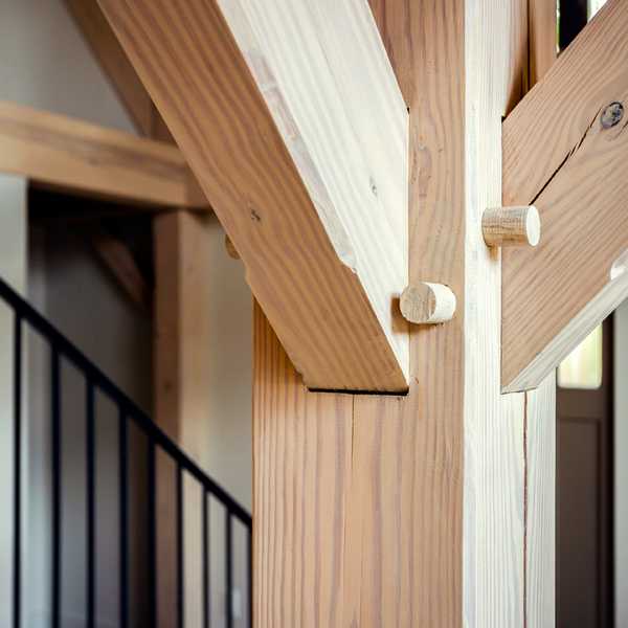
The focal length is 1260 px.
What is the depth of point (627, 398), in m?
3.593
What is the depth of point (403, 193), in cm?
148.5
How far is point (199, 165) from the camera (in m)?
1.390
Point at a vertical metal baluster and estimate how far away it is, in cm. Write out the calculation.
Position in the image: (151, 536)
Edges: (149, 435), (153, 626)
Size in pixels = sqrt((153 - 149)^2 + (626 - 435)^2) = 191 px
Real size ≈ 45.0 cm
Distance from the camera = focal length * real size / size in pixels = 1260 * 45.0 / 191 = 296.9 cm
